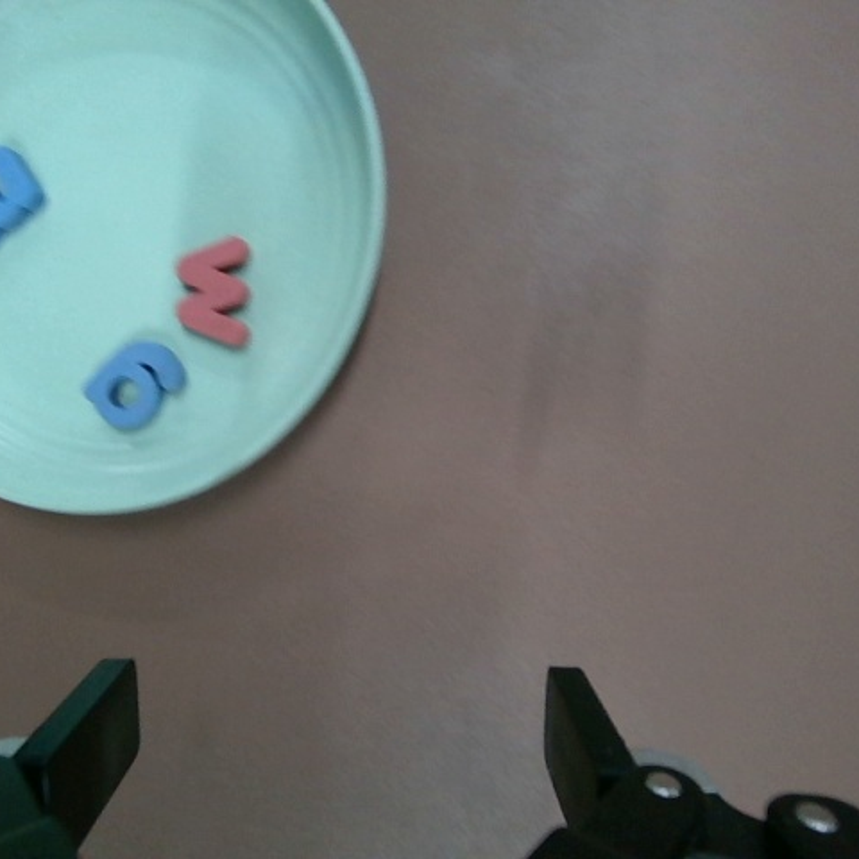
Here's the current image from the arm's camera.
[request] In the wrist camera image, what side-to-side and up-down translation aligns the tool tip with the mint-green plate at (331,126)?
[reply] Left: 0.8 centimetres, up: 15.9 centimetres
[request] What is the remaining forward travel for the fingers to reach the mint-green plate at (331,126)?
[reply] Approx. 7.8 centimetres
